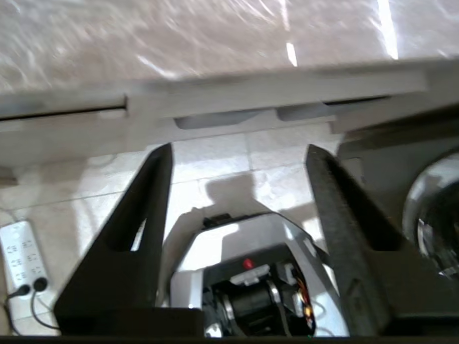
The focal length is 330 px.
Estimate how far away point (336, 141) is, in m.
1.30
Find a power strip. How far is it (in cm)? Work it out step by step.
Location: (19, 248)
Edges: (11, 224), (32, 285)
Apparent span = √((32 − 11)² + (285 − 224)²) = 65 px
True span ≈ 19.8 cm
Distance = focal length × true span / apparent span = 330 × 19.8 / 65 = 100.5 cm
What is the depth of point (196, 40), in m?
0.29
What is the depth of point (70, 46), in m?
0.26
